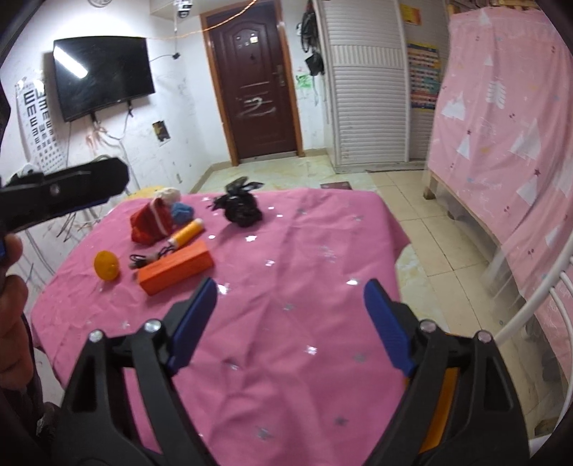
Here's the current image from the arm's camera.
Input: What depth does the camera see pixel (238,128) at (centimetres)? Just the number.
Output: 243
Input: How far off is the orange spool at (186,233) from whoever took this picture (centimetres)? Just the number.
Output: 27
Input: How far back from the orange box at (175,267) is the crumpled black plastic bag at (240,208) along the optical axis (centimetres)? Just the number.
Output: 7
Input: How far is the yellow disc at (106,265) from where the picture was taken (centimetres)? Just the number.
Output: 22
